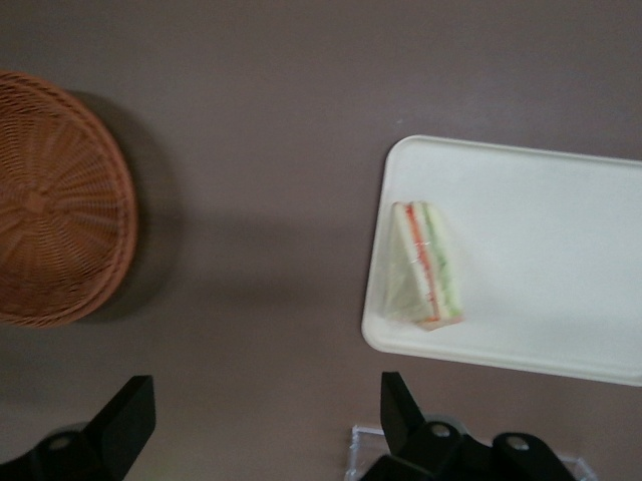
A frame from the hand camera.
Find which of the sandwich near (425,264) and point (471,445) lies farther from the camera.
sandwich near (425,264)
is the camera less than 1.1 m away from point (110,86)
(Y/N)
Y
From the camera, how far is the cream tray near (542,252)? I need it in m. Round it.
0.46
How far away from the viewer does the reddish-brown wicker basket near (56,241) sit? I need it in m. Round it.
0.49
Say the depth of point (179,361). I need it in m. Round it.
0.53
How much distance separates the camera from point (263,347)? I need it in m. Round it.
0.51
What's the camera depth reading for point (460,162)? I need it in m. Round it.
0.45
